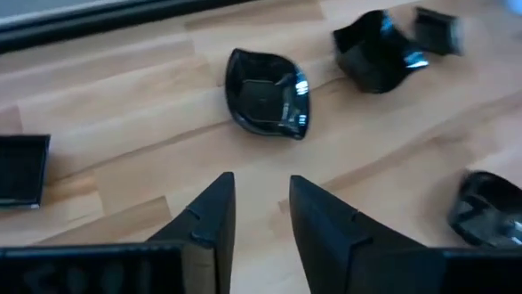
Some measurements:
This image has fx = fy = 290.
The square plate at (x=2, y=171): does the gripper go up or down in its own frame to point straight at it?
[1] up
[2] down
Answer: 2
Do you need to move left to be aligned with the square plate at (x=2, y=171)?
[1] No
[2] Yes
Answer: 2
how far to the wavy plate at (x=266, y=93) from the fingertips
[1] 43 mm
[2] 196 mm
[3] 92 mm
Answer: 2
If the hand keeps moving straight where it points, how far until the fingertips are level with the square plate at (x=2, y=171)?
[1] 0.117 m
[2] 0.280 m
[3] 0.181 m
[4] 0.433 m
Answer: 1
